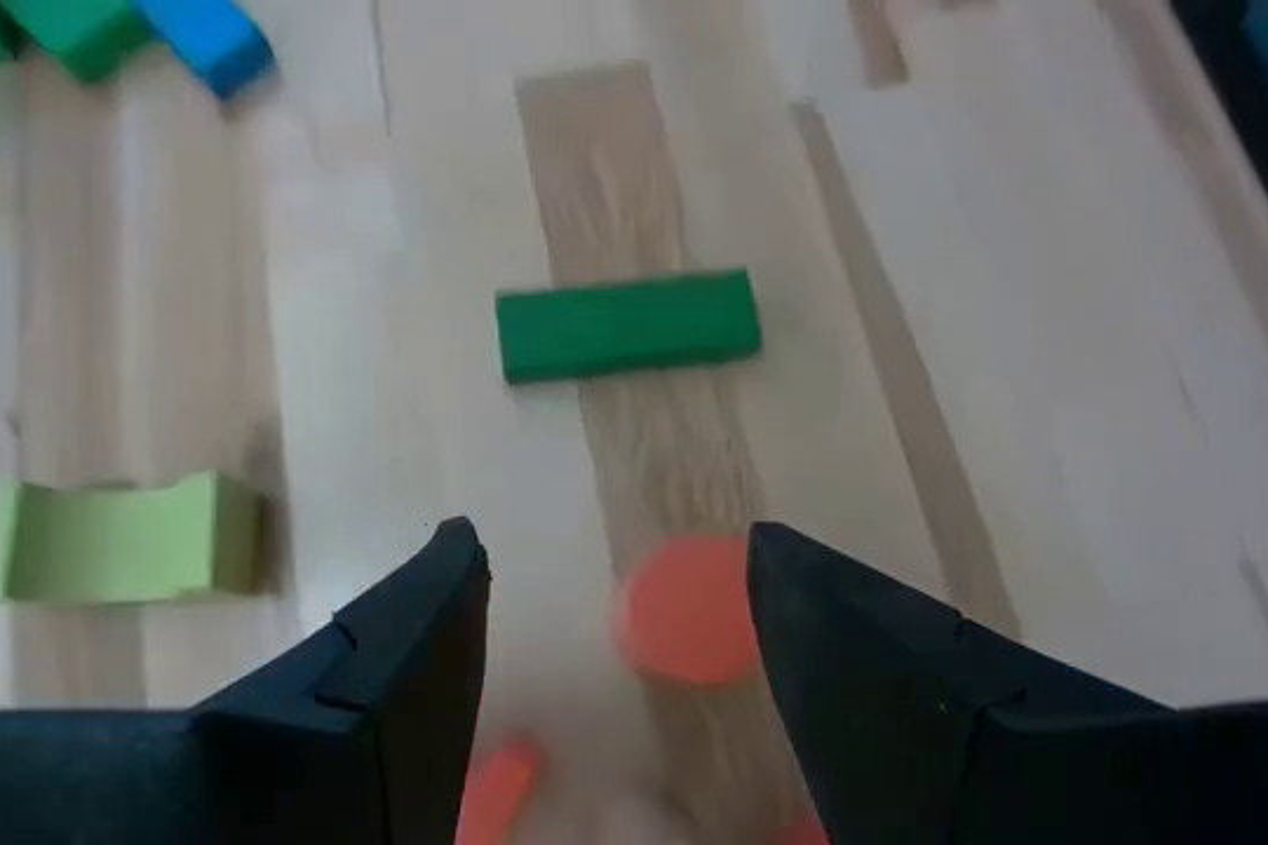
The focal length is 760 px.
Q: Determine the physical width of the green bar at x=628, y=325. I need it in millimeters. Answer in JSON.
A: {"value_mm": 27}
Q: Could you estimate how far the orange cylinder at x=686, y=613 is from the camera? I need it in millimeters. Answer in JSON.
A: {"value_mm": 150}
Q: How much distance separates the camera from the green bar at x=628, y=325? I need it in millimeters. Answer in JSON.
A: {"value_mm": 217}
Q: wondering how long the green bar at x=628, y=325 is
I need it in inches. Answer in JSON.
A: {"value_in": 2.9}
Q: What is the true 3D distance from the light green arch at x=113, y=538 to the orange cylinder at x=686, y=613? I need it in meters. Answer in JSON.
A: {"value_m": 0.152}
